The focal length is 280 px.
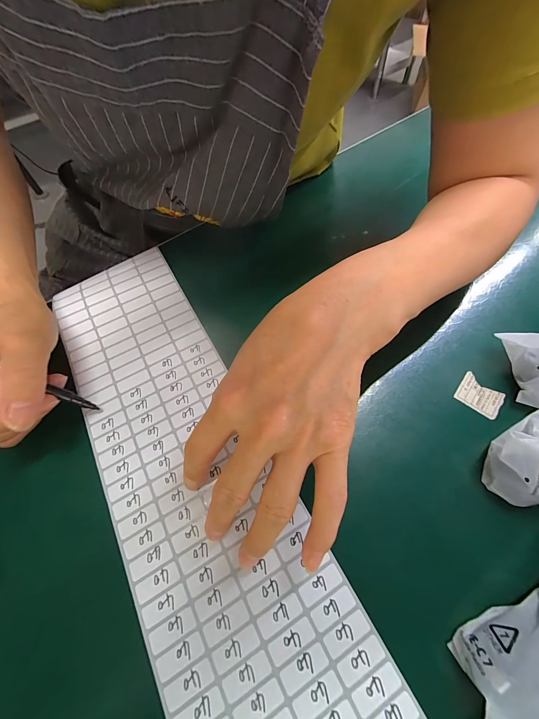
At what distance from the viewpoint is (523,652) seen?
122mm

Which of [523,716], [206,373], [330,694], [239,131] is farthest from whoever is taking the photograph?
[206,373]

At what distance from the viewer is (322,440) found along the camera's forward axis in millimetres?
135

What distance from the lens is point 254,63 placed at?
5.91 inches

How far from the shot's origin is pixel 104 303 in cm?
25.9

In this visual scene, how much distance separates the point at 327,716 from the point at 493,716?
70mm

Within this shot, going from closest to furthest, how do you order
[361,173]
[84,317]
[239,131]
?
[239,131] < [84,317] < [361,173]

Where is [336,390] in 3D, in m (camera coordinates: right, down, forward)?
(0.032, 0.015, 0.138)

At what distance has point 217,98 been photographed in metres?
0.17

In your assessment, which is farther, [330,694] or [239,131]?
[239,131]

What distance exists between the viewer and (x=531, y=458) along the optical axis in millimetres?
151

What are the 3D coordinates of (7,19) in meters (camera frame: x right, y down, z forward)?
(-0.122, -0.158, 0.133)

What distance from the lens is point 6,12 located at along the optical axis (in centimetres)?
12.9

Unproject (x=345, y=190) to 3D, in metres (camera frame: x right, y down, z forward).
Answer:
(0.088, -0.195, 0.329)

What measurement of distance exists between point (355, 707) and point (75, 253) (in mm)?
518

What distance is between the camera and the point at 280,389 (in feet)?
0.44

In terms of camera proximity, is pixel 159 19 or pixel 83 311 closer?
pixel 159 19

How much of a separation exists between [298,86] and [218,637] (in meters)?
0.29

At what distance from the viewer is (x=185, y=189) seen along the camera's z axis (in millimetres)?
222

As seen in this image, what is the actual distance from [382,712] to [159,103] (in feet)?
1.13

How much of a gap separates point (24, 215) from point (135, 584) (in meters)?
0.31

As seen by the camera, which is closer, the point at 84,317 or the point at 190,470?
the point at 190,470

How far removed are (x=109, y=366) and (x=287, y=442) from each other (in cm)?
17.4
